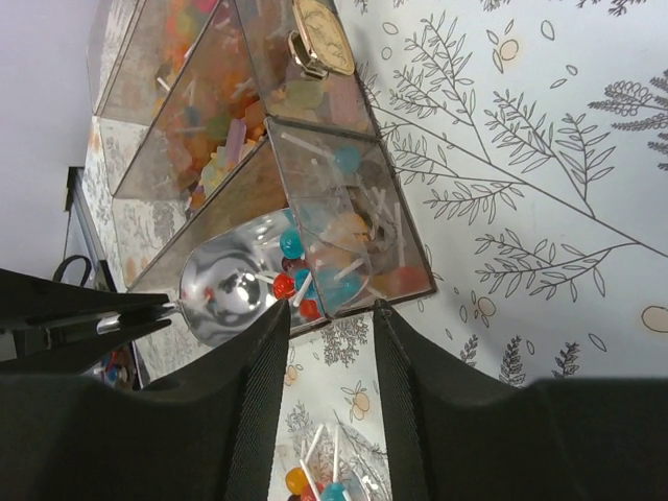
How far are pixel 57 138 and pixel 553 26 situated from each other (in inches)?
28.35

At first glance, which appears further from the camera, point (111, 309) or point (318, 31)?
point (111, 309)

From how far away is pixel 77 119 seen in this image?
0.633 metres

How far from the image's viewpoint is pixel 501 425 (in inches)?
1.69

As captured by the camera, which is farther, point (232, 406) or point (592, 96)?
point (592, 96)

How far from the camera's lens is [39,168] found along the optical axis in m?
0.655

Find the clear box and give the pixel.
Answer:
(397,252)

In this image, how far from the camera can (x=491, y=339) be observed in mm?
165

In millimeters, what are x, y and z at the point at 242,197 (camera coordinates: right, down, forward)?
(-47, -29, 210)

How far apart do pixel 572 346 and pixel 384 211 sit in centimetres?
8.8

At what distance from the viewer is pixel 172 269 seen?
0.292 m

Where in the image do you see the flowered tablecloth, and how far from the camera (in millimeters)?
[522, 157], 153 millimeters

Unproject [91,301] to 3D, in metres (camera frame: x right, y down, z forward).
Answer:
(-0.120, 0.023, 0.201)

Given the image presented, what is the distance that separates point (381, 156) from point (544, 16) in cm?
8.2

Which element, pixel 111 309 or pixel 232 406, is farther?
pixel 111 309

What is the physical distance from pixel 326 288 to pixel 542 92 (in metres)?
0.105

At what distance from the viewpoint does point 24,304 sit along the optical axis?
0.547ft

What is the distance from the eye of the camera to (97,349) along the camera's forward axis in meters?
0.199

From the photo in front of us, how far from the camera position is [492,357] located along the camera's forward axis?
0.165 meters
